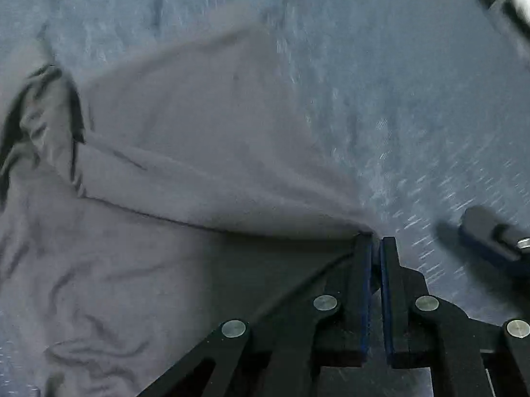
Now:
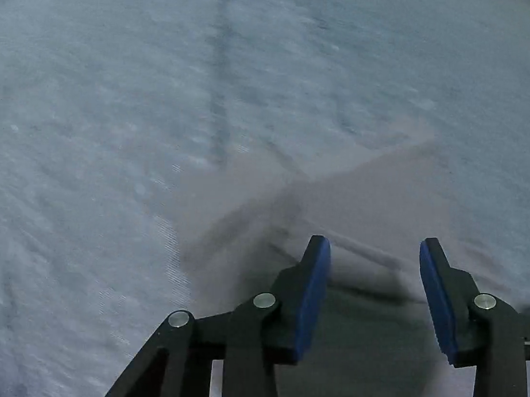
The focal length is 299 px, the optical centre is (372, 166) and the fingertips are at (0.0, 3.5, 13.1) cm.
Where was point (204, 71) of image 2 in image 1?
[42, 8]
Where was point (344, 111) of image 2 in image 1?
[158, 12]
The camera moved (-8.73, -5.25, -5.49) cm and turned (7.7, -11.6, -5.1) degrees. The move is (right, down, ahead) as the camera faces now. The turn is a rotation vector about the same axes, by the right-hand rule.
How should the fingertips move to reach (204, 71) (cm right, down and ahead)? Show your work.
In image 1: (42, 8)
Lens distortion: too large to triangulate
Estimated depth: about 22.0 cm
Right of the camera: about -14.6 cm
Down from the camera: about -8.3 cm
Offset = (right, down, depth) - fingertips = (-14.6, -8.3, 22.0) - (0.0, 3.5, 13.1) = (-14.6, -11.8, 8.9) cm
If I closed now, would that point be between the fingertips? no
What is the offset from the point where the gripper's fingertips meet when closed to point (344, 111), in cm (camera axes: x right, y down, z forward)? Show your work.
In image 1: (158, 12)
Lens distortion: too large to triangulate
Estimated depth: about 25.4 cm
Right of the camera = (x - centre x) * depth / focal length = (344 - 372) * 25.4 / 299 = -2.4 cm
Down from the camera = (y - centre y) * depth / focal length = (111 - 166) * 25.4 / 299 = -4.7 cm
Offset = (right, down, depth) - fingertips = (-2.4, -4.7, 25.4) - (0.0, 3.5, 13.1) = (-2.4, -8.2, 12.3) cm
If I closed now, would that point be between the fingertips? no
